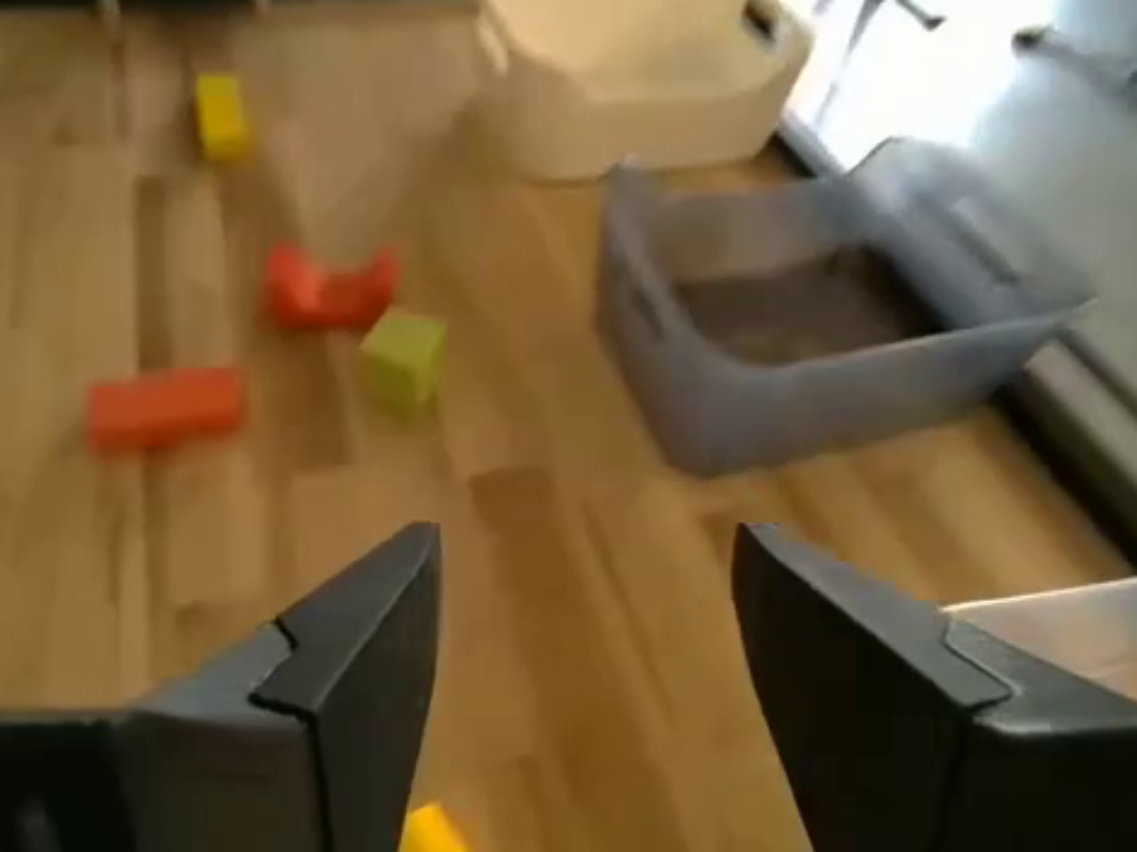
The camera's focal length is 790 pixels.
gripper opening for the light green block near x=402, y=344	3.6 centimeters.
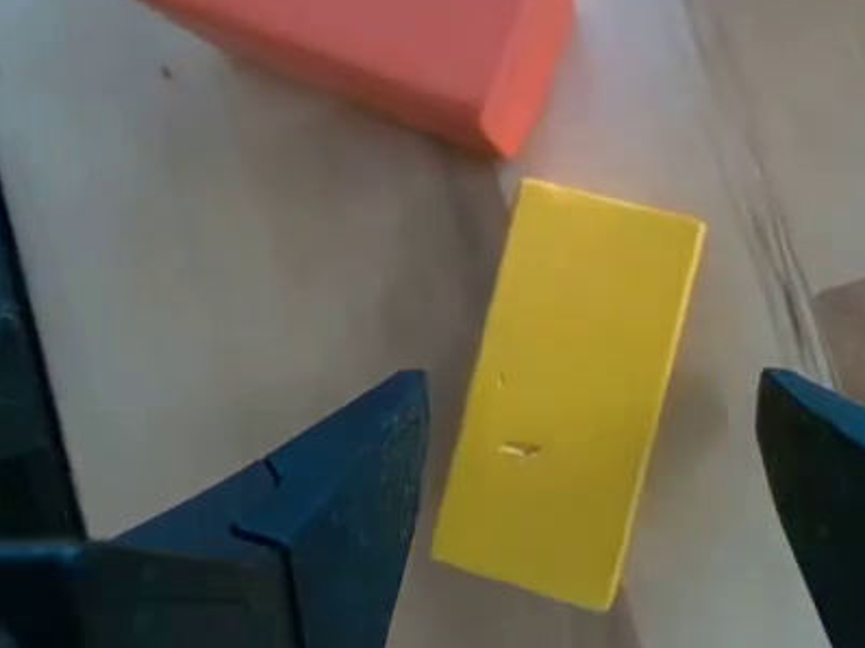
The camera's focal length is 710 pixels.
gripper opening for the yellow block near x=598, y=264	2.8 centimeters.
